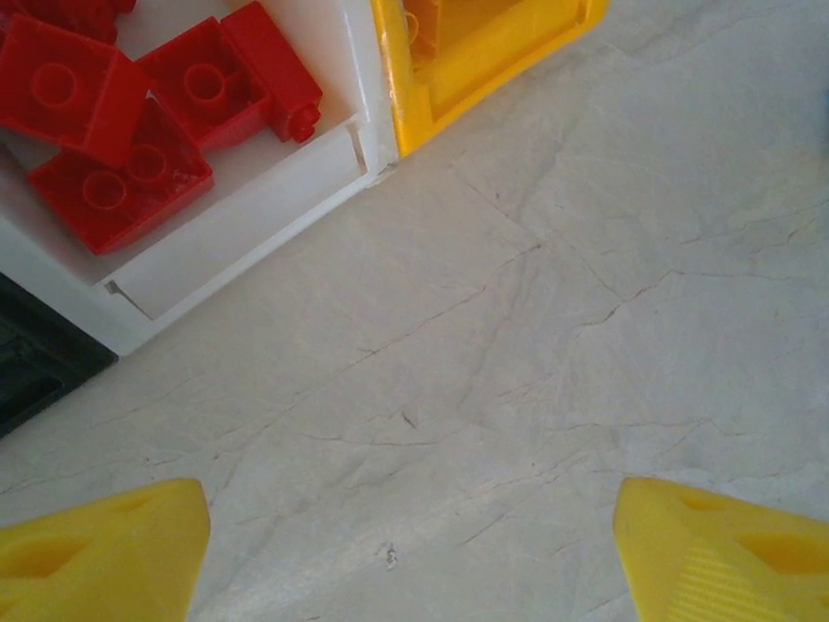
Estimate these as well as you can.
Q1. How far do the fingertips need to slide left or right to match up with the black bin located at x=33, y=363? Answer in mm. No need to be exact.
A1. Looks like 111mm left.

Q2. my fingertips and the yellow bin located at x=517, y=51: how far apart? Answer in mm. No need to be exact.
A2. 183mm in a straight line.

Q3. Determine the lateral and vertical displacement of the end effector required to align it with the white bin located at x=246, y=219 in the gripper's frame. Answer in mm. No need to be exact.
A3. The move is 53mm left and 27mm up.

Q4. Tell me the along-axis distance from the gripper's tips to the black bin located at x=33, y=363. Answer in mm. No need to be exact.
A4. The black bin located at x=33, y=363: 59mm.

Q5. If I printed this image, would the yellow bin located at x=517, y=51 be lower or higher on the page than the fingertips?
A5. In the image, the yellow bin located at x=517, y=51 appears higher than the fingertips.

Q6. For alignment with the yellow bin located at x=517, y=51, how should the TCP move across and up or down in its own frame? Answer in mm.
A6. It's 44mm right and 78mm up in the gripper's frame.

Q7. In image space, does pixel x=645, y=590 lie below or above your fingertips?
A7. Pixel x=645, y=590 appears below the fingertips in the photo.

